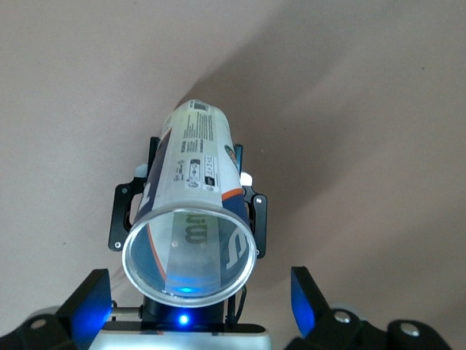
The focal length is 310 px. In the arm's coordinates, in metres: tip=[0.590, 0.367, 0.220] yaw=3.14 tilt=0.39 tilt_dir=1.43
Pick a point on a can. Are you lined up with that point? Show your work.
Can: pixel (206, 264)
Where the gripper would land: (208, 214)
Gap right in the image ≈ -0.001 m
Gap up in the image ≈ -0.022 m
Image right, in the arm's axes = (cos(yaw), sin(yaw)) = (cos(3.14), sin(3.14)) = (-1.000, 0.002)
Image up, in the arm's axes = (-sin(yaw), cos(yaw)) = (-0.002, -1.000)
Move = gap right × image right + gap up × image up = -0.001 × (-1.000, 0.002) + (-0.022) × (-0.002, -1.000) = (0.001, 0.022) m
New position = tip + move = (0.590, 0.367) + (0.001, 0.022) = (0.591, 0.389) m
Distance to move = √(0.001² + 0.022²) = 0.022 m
Lined up (within 0.02 m)? 0.022 ≥ 0.02, so no
